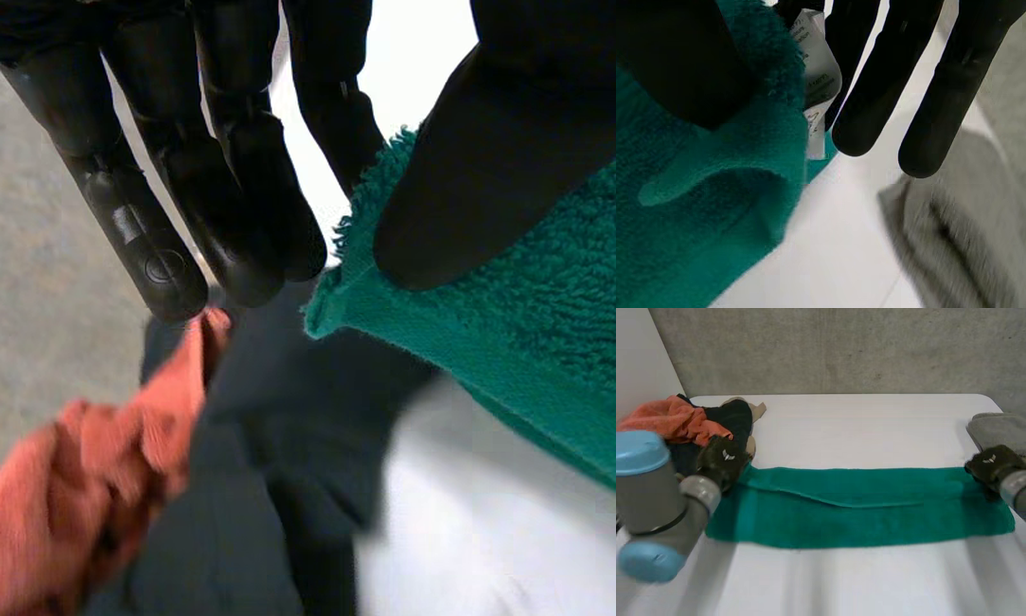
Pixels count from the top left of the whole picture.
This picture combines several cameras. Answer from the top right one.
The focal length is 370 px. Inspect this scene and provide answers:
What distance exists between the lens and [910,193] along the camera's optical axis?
0.272 metres

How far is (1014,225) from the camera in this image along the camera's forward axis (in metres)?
0.334

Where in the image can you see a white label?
(819, 74)

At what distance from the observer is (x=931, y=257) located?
265mm

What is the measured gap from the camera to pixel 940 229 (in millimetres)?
263

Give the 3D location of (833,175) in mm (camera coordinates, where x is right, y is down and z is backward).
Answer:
(9, 16, -271)

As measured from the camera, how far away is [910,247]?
0.898ft

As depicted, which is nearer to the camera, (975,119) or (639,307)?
(639,307)

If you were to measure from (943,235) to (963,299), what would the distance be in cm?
4.7

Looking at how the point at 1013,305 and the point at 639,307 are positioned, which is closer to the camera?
the point at 639,307

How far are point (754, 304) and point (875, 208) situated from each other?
0.444 ft

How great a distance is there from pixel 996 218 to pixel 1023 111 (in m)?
0.396

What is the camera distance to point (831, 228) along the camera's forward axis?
0.250 meters

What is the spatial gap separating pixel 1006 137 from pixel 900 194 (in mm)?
432

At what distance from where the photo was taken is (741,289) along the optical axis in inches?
7.29

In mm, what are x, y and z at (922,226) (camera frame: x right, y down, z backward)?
(71, 51, -263)

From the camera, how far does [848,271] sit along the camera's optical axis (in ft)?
0.810

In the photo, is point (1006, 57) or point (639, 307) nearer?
point (639, 307)
